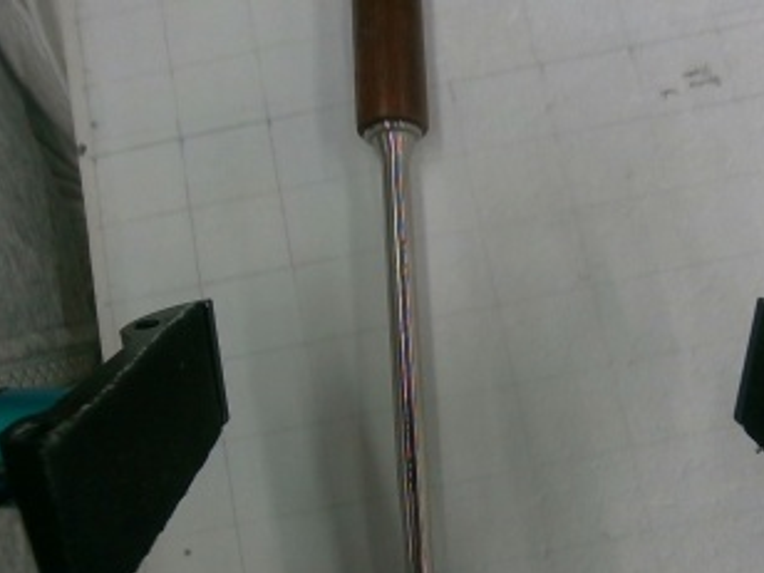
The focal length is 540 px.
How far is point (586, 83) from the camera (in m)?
0.137
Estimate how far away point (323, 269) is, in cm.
13.5
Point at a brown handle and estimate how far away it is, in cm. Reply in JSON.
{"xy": [398, 102], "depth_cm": 12.5}
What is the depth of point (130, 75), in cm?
14.3
